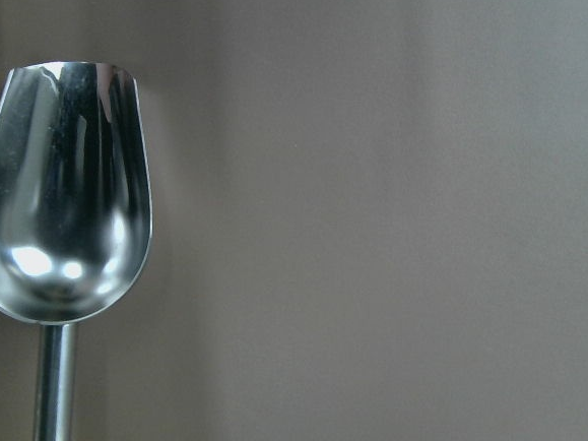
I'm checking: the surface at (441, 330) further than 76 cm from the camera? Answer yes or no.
no
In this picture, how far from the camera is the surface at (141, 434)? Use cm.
30.6 cm from the camera.
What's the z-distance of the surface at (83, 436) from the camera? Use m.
Around 0.304 m.
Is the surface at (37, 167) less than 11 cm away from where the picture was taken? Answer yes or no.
no
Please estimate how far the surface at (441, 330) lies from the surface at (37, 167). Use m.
Best guess: 0.264 m.
